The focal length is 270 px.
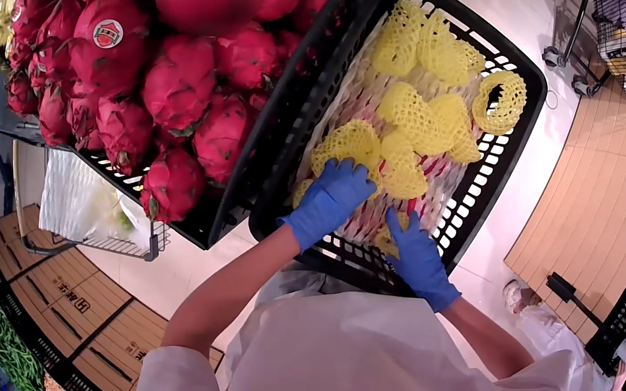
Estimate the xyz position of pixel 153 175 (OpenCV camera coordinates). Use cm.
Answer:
(-18.7, -2.6, 28.0)

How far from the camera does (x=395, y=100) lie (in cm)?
37.4

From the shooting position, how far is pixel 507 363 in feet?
0.868

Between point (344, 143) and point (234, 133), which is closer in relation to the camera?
point (234, 133)

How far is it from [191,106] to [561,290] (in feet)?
4.543

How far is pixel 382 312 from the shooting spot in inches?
12.78

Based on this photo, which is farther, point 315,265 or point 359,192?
point 315,265

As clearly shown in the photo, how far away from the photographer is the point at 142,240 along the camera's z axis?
0.691 meters

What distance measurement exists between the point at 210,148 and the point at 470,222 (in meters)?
0.401

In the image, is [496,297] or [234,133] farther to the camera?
[496,297]

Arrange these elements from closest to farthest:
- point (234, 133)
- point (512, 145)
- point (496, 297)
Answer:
point (234, 133) → point (512, 145) → point (496, 297)

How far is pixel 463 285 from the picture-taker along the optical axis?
143.1cm

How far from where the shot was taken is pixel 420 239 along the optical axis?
432mm

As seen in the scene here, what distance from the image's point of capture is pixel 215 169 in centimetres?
30.7

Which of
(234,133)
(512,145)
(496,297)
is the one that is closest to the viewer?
(234,133)

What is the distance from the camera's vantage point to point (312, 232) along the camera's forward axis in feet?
1.201

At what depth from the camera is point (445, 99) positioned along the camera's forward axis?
366 mm

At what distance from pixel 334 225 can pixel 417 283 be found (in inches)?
6.61

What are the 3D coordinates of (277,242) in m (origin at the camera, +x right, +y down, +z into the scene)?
(-0.047, 0.062, 0.353)

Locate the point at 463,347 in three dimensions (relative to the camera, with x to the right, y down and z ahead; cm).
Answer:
(23.1, 23.5, 32.6)

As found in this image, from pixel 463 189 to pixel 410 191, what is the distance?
0.145 meters

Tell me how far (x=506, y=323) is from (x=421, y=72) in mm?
1720

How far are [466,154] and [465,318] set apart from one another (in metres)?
0.264
